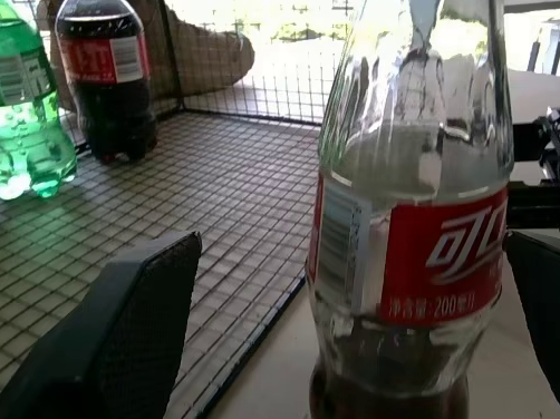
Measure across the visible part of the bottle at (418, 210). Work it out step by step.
Physical size ≈ 4.9 cm
Edge pixels: (316, 201), (505, 219)
Size in pixels = √((505 - 316)² + (219 - 201)²) = 190 px
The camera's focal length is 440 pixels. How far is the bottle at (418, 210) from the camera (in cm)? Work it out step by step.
Depth = focal length × physical size / size in pixels = 440 × 4.9 / 190 = 11.3 cm
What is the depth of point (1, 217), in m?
0.286
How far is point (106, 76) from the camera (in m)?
0.320
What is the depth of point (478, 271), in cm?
11.1
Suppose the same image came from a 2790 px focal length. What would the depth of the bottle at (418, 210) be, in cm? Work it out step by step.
Depth = focal length × physical size / size in pixels = 2790 × 4.9 / 190 = 72.0 cm
